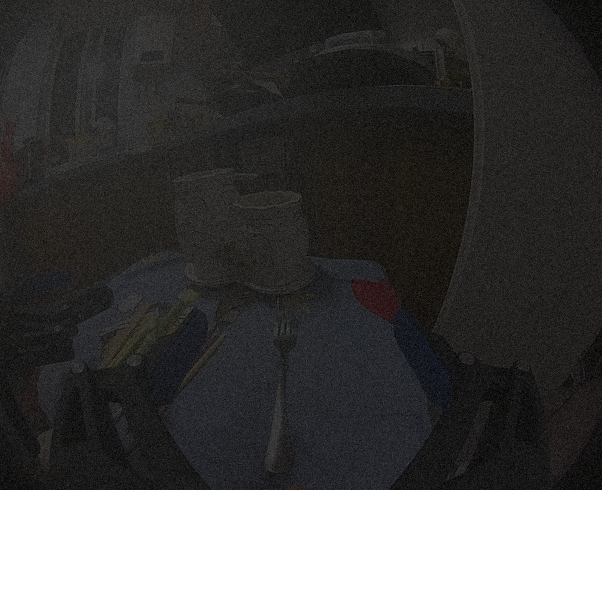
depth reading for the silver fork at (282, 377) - 174 millimeters
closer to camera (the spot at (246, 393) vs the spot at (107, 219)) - the spot at (246, 393)
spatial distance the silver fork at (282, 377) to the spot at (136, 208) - 1400 millimeters
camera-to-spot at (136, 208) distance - 1136 millimeters
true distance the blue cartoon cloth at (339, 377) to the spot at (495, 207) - 248 millimeters
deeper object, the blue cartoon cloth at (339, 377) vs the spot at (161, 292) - the spot at (161, 292)
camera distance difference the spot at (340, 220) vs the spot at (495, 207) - 310 millimeters
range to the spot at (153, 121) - 1353 millimeters
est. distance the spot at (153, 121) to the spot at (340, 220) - 1753 millimeters
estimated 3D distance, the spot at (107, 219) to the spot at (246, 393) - 1389 millimeters
